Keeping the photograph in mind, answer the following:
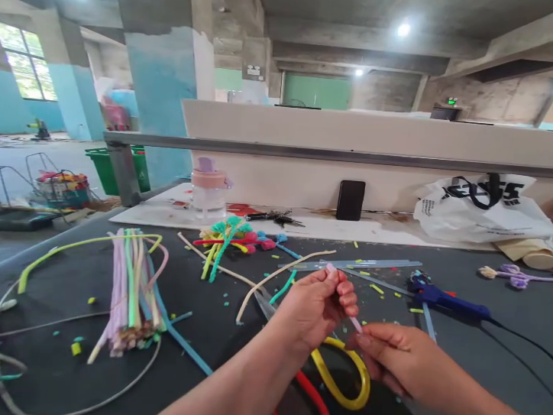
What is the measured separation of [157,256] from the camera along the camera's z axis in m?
0.496

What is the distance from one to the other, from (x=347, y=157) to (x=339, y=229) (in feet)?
0.923

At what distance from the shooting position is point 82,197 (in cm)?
261.7

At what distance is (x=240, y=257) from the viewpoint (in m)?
0.544

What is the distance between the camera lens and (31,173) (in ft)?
8.502

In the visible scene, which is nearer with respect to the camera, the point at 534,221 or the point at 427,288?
the point at 427,288

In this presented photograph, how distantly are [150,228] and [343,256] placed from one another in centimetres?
50.7

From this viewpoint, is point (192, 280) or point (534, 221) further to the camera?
point (534, 221)

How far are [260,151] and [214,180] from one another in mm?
174

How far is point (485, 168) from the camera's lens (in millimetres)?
636

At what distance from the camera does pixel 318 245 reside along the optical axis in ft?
1.959

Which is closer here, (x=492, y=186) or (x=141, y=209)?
(x=492, y=186)

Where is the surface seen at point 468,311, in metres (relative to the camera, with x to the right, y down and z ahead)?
(0.316, 0.226, 0.370)

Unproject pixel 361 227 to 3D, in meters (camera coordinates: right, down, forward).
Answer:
(0.256, 0.080, 0.694)

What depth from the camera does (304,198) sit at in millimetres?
800

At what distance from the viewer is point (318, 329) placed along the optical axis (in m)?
0.281

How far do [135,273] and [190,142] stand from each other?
0.446m

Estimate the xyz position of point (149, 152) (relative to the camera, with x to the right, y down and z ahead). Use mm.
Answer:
(-1277, -749, 2573)

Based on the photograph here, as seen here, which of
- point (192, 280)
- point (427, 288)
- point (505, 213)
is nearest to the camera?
point (427, 288)

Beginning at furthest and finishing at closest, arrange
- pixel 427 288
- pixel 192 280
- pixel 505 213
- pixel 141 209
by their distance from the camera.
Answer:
1. pixel 141 209
2. pixel 505 213
3. pixel 192 280
4. pixel 427 288

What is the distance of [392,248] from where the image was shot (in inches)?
23.33

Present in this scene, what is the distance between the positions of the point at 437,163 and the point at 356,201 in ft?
0.985

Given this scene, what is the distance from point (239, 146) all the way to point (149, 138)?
0.235 metres
